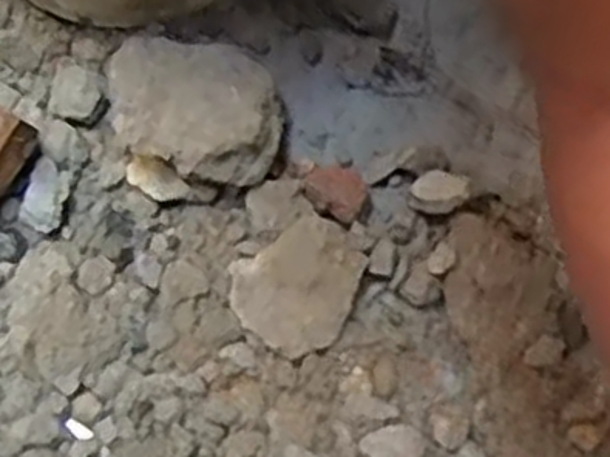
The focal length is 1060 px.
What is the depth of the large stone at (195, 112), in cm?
52.3
